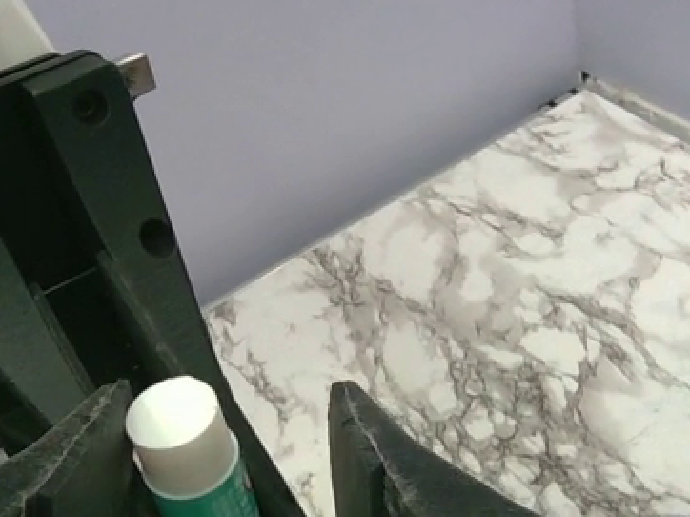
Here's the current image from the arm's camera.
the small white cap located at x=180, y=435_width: 0.6in
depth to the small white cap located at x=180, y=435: 5.2in
